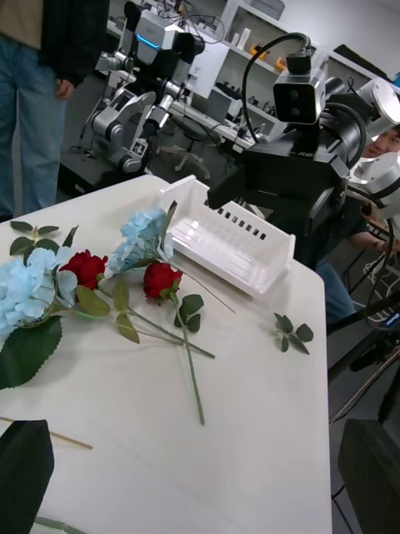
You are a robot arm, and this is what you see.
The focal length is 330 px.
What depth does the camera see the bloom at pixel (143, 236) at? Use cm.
About 62.6 cm

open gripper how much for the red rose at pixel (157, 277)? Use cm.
About 6.8 cm

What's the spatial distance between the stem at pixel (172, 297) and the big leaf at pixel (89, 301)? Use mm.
About 160 mm

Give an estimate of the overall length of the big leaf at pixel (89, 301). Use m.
About 0.063 m

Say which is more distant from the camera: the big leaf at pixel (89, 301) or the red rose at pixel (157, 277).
The red rose

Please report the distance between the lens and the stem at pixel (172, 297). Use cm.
About 62.6 cm

